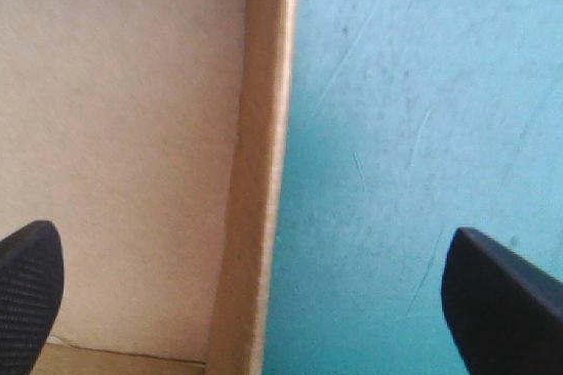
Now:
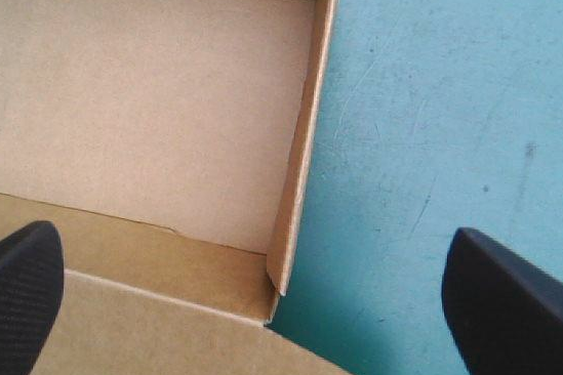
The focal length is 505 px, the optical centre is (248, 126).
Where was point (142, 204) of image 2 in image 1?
hidden
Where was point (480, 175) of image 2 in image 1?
[508, 221]
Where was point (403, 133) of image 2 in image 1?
[396, 165]
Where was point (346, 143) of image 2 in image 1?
[309, 187]
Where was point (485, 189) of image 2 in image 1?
[513, 241]
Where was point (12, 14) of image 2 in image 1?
out of view
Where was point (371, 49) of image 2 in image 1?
[345, 30]
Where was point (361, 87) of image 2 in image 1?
[330, 95]
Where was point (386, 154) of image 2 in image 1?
[370, 199]
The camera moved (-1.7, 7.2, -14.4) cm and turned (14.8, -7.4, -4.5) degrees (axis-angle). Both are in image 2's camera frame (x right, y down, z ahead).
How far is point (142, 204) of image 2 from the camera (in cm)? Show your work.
In image 1: hidden, so can't triangulate
Depth by eye ~ 35.1 cm
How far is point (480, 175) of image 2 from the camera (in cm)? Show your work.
In image 1: (508, 221)
Lens distortion: small
With the camera's turn undone = (508, 221) rotated by (-14.8, 7.4, 4.5) degrees = (613, 410)
Shift in y = 410 - 175 = 235 px
Pixels from centre = 410 - 126 = 284 px
Depth = (focal length * move down - pixels from centre * move ahead) / shift = (505 * 7.2 - 284 * (-14.4)) / 235 = (3636 - (-4089.6)) / 235 = 7725.6 / 235 = 32.9 cm
